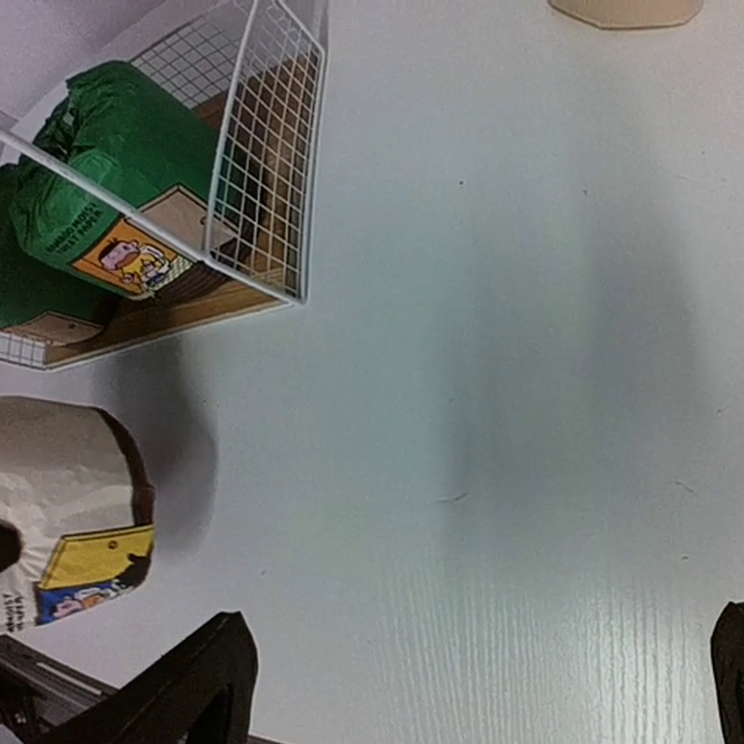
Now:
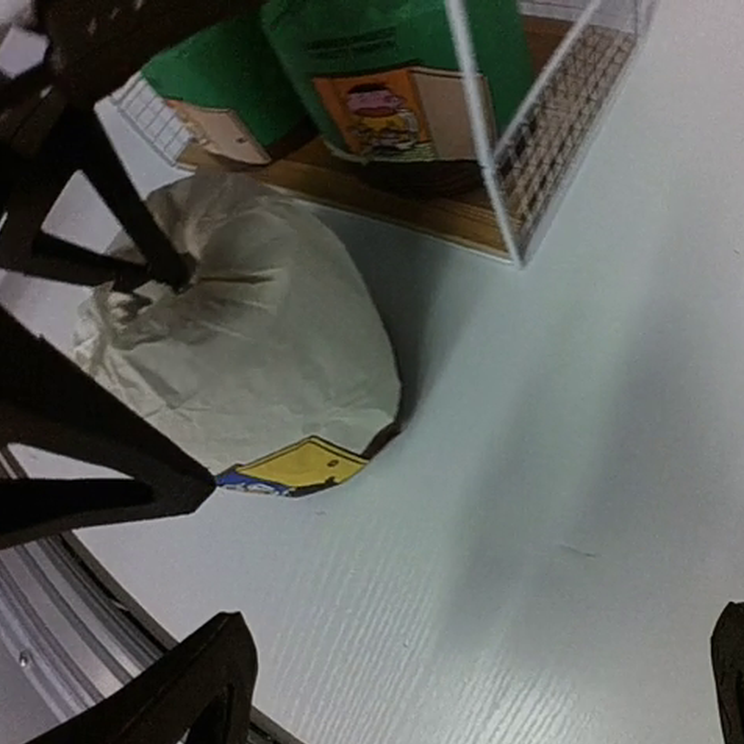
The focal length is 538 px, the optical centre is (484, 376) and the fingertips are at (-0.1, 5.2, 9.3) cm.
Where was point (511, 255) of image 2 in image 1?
[284, 299]
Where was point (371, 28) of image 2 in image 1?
[78, 212]
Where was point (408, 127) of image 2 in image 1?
[155, 256]
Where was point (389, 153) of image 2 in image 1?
[160, 279]
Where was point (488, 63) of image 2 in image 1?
[177, 170]
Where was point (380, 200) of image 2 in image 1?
[184, 312]
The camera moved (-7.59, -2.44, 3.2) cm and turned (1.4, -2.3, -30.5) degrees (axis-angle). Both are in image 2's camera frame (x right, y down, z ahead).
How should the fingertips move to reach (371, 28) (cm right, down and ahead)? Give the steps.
In image 1: (78, 212)
Lens distortion: too large to triangulate
Estimated depth ≈ 17.4 cm
Right of the camera ≈ -4.4 cm
Down from the camera ≈ -13.3 cm
Offset = (right, down, depth) - fingertips = (-4.4, -13.3, 17.4) - (-0.1, 5.2, 9.3) = (-4.3, -18.5, 8.1) cm
Between the fingers? no
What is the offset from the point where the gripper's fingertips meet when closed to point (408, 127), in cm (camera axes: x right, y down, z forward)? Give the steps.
In image 1: (155, 256)
Lens distortion: too large to triangulate
Estimated depth ≈ 22.1 cm
Right of the camera ≈ -3.4 cm
Down from the camera ≈ -11.1 cm
Offset = (right, down, depth) - fingertips = (-3.4, -11.1, 22.1) - (-0.1, 5.2, 9.3) = (-3.3, -16.3, 12.8) cm
Between the fingers? no
